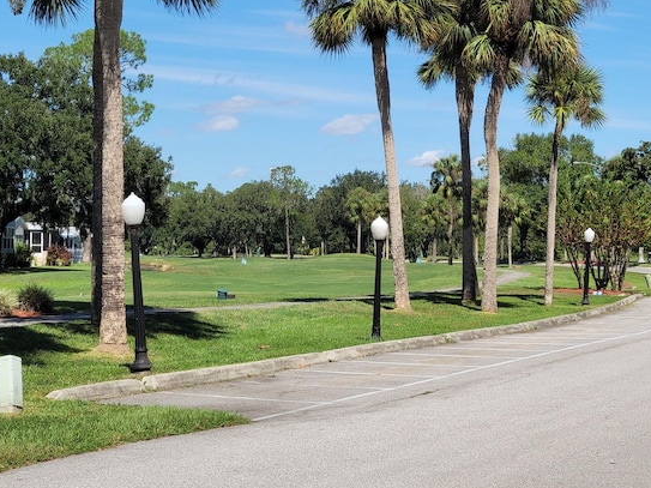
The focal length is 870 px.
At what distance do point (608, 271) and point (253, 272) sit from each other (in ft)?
84.6

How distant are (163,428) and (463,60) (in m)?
19.7

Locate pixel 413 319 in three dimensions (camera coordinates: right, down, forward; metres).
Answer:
(2.38, 2.06, 23.76)

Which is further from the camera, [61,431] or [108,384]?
[108,384]

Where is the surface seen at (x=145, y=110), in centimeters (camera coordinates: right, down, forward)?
(-1295, -958, 6279)

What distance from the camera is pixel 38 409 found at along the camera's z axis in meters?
9.76

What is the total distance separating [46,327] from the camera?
53.9ft

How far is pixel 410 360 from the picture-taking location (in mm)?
16258

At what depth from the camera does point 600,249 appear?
4349cm

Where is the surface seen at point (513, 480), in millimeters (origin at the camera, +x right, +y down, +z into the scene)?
(1468, 1841, 6814)

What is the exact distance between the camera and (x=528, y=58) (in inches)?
1047

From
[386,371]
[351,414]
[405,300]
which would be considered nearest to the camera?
[351,414]

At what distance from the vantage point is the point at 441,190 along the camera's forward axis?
7318 cm

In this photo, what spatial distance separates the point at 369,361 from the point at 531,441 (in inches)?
312

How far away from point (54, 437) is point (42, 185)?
41782 mm

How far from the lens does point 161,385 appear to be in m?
12.3

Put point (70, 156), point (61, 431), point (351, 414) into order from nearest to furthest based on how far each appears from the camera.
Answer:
point (61, 431)
point (351, 414)
point (70, 156)

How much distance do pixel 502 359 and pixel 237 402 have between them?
21.7ft

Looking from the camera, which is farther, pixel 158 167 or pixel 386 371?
pixel 158 167

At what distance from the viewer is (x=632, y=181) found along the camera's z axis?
4468 cm

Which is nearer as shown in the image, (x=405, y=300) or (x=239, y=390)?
(x=239, y=390)

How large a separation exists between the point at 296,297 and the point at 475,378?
18591 millimetres

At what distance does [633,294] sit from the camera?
41.5 meters
